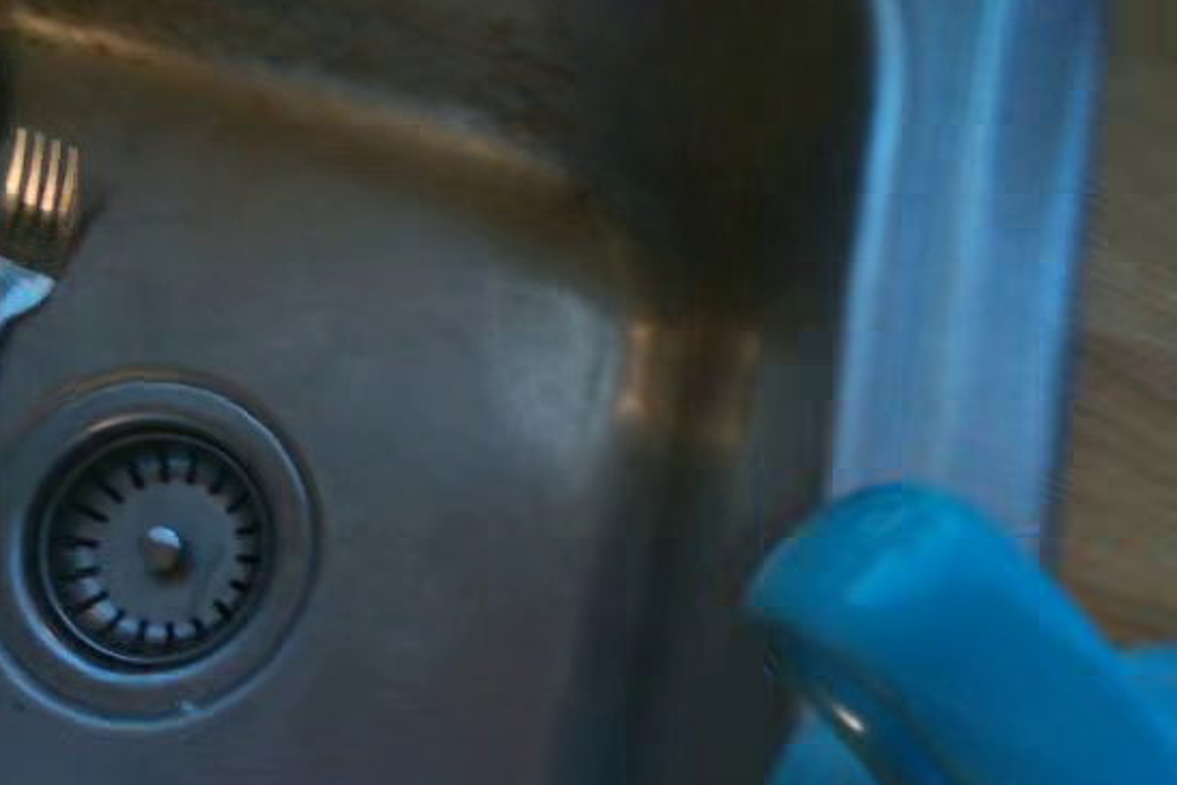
The real-world distance between the drain at (156, 521) and the fork at (37, 224) is approximately 11.5 cm.
The physical width of the drain at (156, 521) comes out to 7.7 cm.
Measured from the camera, the drain at (156, 521) is 44.7 cm away.
The camera is separated from the fork by 46.2 cm.
